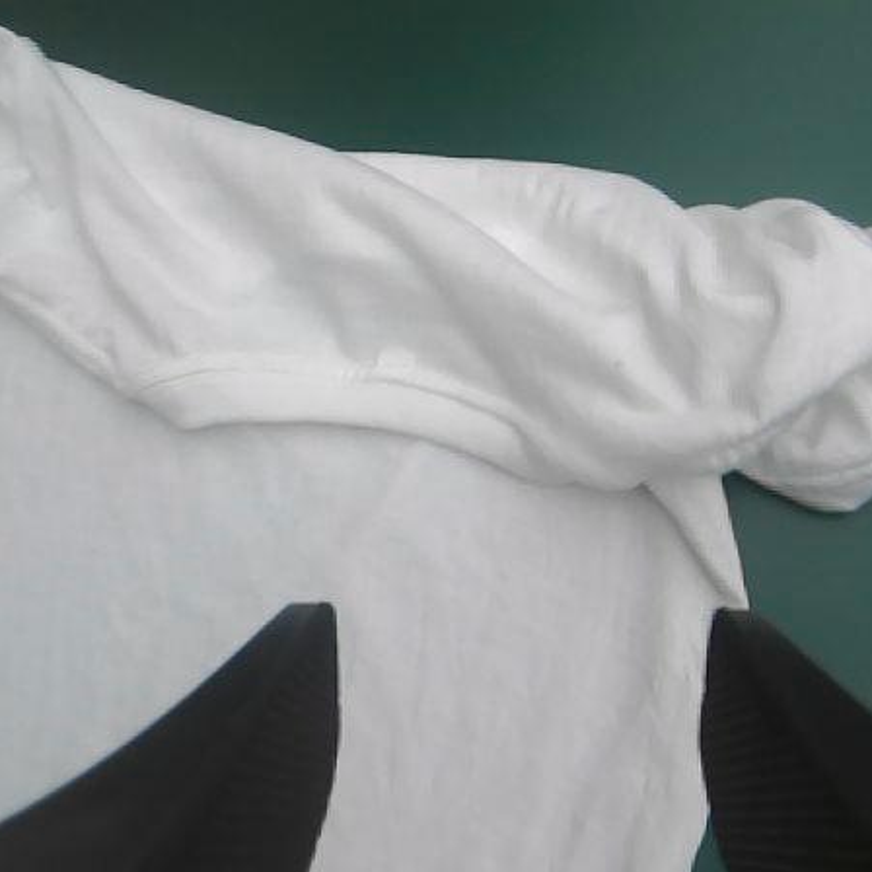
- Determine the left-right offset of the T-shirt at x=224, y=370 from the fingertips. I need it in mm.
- Should be 113 mm left.
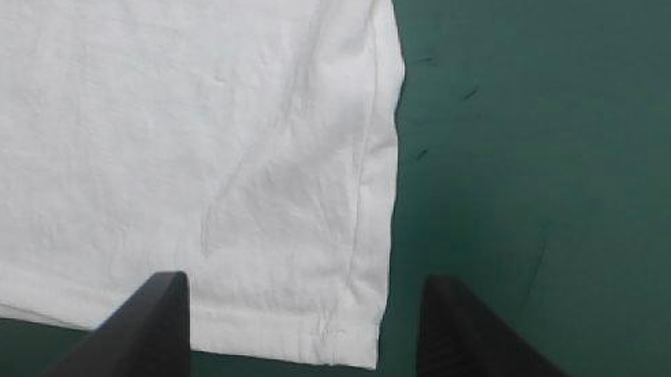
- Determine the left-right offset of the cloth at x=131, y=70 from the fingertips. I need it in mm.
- Should be 78 mm left.
